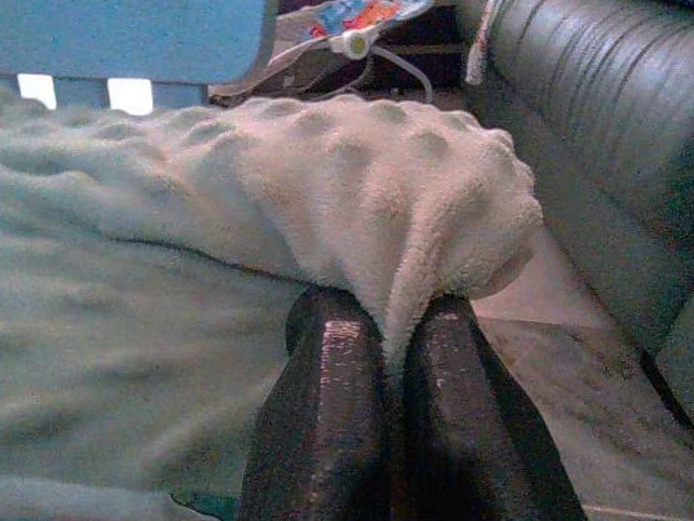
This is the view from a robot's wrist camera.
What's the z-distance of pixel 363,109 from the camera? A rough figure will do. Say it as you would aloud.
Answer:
one hundred twenty-four millimetres
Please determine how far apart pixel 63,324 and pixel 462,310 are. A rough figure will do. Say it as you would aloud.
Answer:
eighty millimetres
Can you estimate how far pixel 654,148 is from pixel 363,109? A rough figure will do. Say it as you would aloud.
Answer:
five hundred fifty-four millimetres
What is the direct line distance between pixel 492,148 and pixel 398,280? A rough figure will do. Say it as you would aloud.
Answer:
forty-eight millimetres
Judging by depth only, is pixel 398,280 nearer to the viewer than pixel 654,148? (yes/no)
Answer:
yes
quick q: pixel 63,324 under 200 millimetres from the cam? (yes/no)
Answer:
yes
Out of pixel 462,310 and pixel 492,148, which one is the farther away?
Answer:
pixel 492,148
